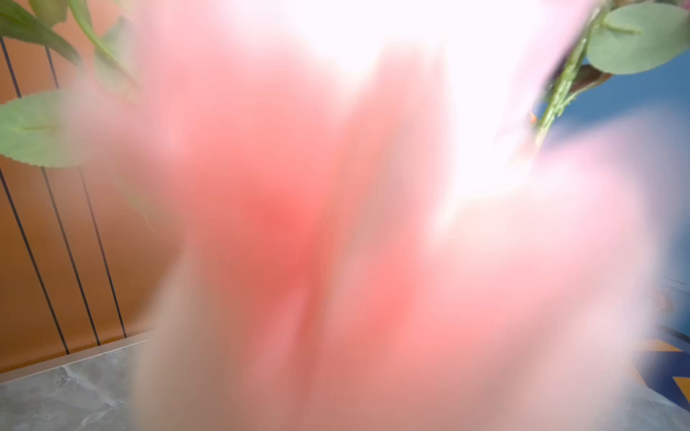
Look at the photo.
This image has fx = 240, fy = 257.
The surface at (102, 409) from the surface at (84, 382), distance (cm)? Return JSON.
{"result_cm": 6.2}
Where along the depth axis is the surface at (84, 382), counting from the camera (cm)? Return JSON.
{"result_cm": 33.8}
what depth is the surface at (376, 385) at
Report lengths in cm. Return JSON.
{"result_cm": 8.3}
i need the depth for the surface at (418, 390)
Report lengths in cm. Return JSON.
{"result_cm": 8.2}
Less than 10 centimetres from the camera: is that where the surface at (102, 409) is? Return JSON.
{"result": false}
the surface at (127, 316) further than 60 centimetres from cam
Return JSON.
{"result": false}
